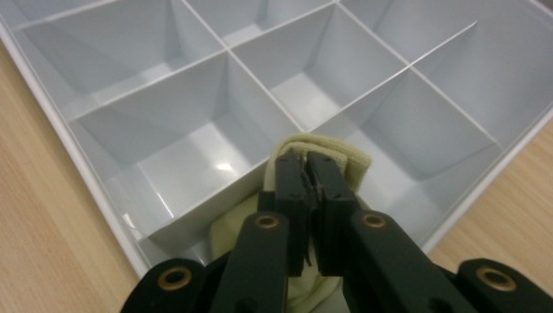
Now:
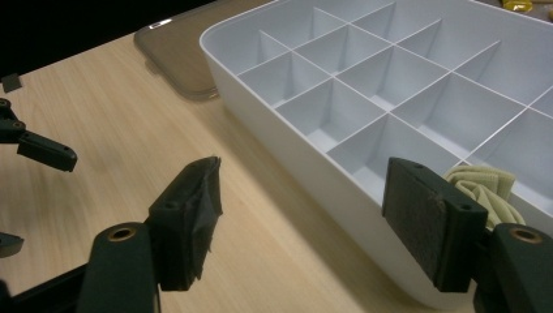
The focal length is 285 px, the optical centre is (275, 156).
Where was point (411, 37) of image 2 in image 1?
out of view
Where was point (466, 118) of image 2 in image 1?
[346, 68]
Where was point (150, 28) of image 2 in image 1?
out of view
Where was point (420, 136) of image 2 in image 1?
[262, 90]
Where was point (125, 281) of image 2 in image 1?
on the gripper
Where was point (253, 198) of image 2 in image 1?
[40, 164]
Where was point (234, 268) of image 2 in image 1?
out of view
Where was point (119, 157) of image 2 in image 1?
out of view
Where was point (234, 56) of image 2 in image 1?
out of view
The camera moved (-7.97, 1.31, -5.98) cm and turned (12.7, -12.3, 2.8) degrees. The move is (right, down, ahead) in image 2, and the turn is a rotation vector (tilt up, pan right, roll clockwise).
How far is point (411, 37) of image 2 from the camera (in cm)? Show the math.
Same point in image 1: out of view, so can't triangulate
Depth: about 28.4 cm
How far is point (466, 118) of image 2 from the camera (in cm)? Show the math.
Same point in image 1: (346, 68)
Lens distortion: small
With the camera's turn undone = (346, 68) rotated by (-12.7, 12.3, -2.8) degrees = (408, 125)
Disparity in x = 408 - 466 = -58 px
Pixels from centre = 408 - 275 = 133 px
Depth = (focal length * move right - pixels from centre * move ahead) / disparity = (285 * (-7.97) - 133 * (-5.98)) / (-58) = (-2271.45 - (-795.34)) / (-58) = -1476.11 / (-58) = 25.5 cm
